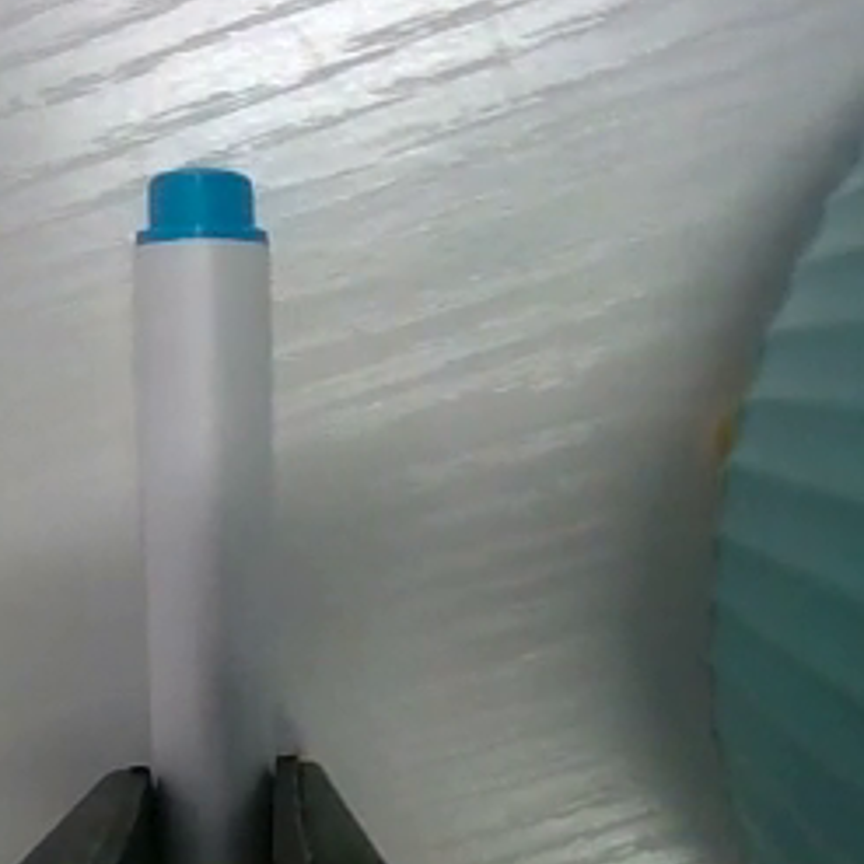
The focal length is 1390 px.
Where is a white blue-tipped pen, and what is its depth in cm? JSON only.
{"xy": [204, 257], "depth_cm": 13.5}
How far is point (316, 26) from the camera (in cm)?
13.5
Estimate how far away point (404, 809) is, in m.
0.151
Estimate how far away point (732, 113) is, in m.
0.136
